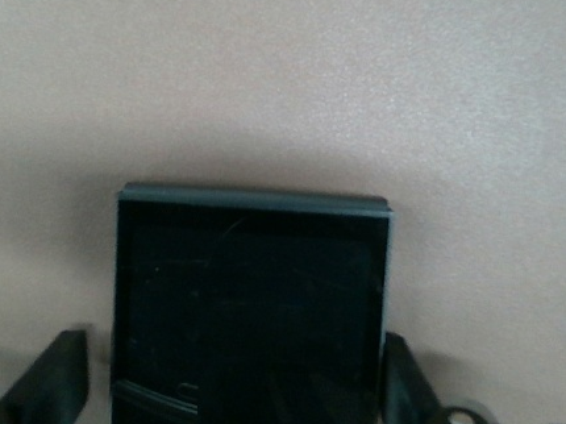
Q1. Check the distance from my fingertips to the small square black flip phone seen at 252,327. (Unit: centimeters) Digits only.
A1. 3.8

